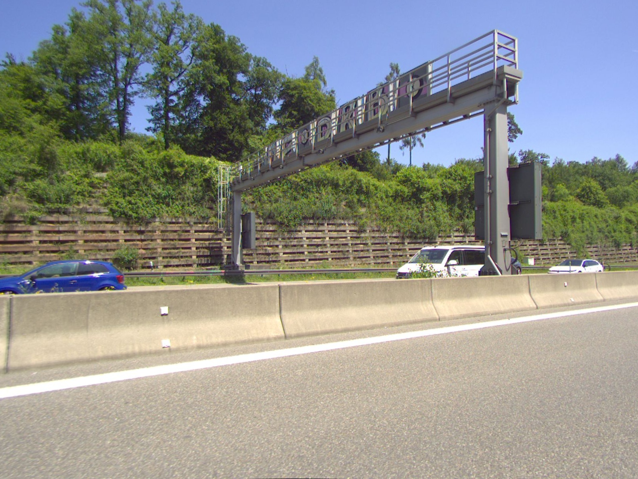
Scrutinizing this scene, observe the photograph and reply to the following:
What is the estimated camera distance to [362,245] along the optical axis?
3709 cm

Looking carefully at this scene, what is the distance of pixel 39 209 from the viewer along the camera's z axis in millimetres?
23425

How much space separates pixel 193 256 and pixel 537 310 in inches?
922

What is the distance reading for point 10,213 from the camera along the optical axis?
22565mm

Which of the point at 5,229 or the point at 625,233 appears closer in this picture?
the point at 5,229

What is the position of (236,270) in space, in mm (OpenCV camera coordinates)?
(-5463, 1995, 25678)

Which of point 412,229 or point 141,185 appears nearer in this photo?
point 141,185

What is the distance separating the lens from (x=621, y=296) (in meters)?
12.2

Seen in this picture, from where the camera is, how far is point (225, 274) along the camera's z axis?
25.4 meters

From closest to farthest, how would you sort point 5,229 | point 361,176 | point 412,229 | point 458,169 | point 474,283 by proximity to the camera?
1. point 474,283
2. point 5,229
3. point 361,176
4. point 412,229
5. point 458,169

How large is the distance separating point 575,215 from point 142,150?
6140 cm

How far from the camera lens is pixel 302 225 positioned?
3377 centimetres

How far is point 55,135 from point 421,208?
109ft

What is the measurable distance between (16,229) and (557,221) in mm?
62768

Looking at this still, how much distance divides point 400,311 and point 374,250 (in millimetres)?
30449

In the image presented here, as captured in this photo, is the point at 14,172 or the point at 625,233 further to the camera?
the point at 625,233

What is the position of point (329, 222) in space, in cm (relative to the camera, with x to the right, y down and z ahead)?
(95, -144, 3544)

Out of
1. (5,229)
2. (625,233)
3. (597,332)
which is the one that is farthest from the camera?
(625,233)

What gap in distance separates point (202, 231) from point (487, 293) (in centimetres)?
2333

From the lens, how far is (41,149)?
24.1 meters

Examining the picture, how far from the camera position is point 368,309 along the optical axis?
7132 millimetres

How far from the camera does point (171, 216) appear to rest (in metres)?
27.8

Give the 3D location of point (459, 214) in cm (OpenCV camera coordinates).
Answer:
(1620, -275, 4621)
